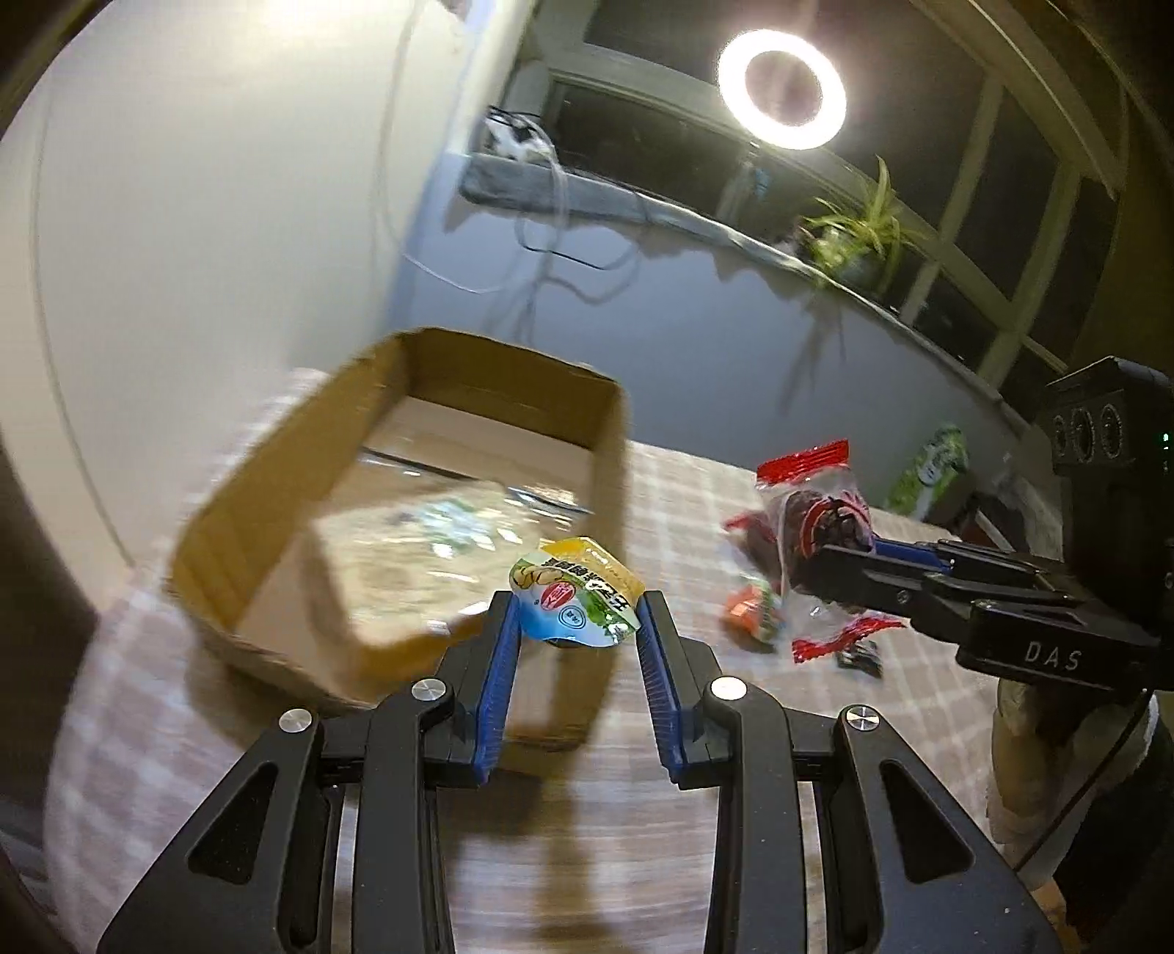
Could you tell me whether the green packet at x=577, y=594 would fit into a gap 10 millimetres wide? Yes or no? -> No.
Depth-wise, which is further back, the plant at x=845, y=236 or the cardboard box at x=483, y=409? -> The plant.
Give an estimate of the distance between the green packet at x=577, y=594 and the plant at x=845, y=236. I need it in millimeters. -> About 814 millimetres.
